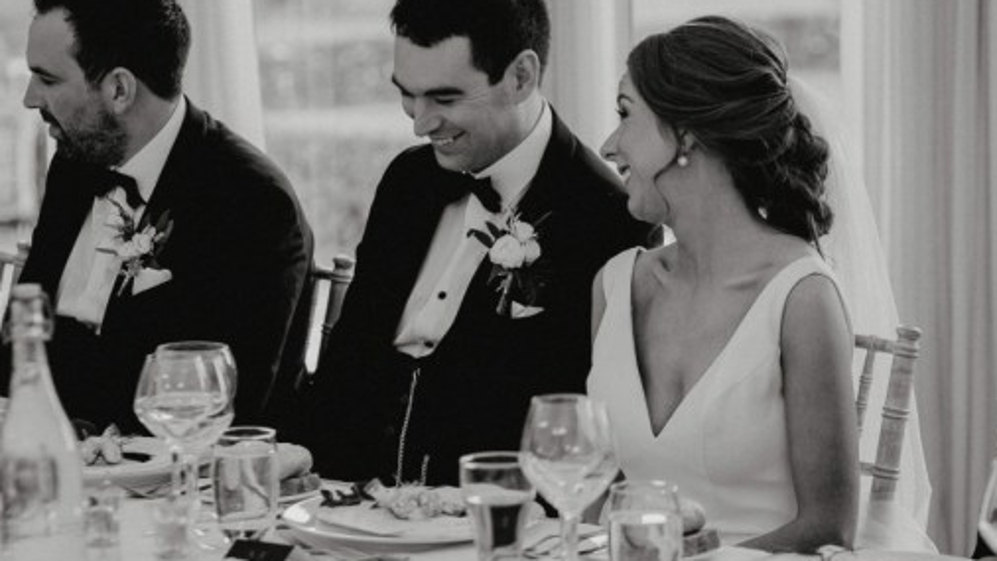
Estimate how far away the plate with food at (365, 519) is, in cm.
225.6
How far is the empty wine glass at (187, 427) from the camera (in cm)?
217.6
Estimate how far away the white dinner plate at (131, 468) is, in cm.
259.4
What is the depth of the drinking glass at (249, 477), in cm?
216.6
